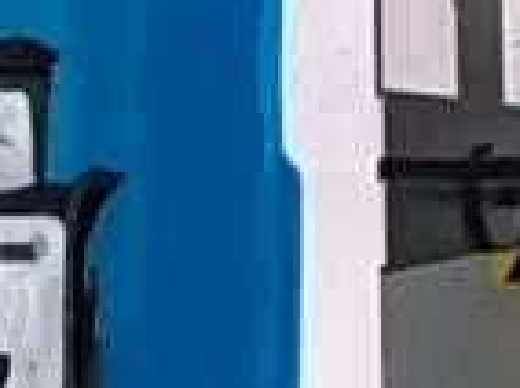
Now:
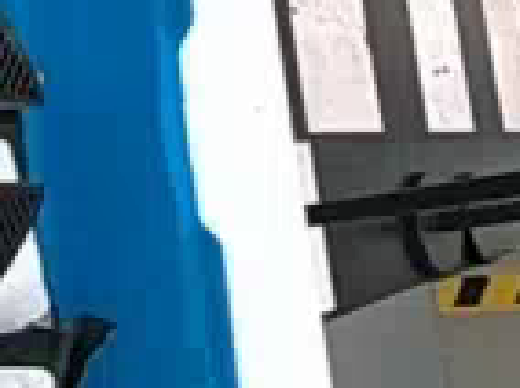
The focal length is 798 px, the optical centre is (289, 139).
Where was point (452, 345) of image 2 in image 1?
[496, 318]
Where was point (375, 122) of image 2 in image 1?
[451, 87]
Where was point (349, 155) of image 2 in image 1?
[420, 116]
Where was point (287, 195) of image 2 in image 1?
[364, 143]
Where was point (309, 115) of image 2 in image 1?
[386, 71]
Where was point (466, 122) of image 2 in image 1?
out of view
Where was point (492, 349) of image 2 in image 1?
out of view
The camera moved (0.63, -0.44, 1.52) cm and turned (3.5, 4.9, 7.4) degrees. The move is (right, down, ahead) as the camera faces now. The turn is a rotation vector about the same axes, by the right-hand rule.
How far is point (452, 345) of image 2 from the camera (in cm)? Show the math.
Match in image 1: (496, 318)
Lens distortion: small
With the camera's turn undone = (496, 318) rotated by (-3.5, -4.9, -7.4) degrees = (451, 342)
Shift in y = 342 - 345 = -3 px, too small to triangulate
Depth ≈ 234.9 cm
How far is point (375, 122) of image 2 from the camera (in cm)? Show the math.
Match in image 1: (451, 87)
Lens distortion: small
With the camera's turn undone = (451, 87) rotated by (-3.5, -4.9, -7.4) degrees = (376, 120)
Shift in y = 120 - 122 = -2 px, too small to triangulate
Depth ≈ 229.4 cm
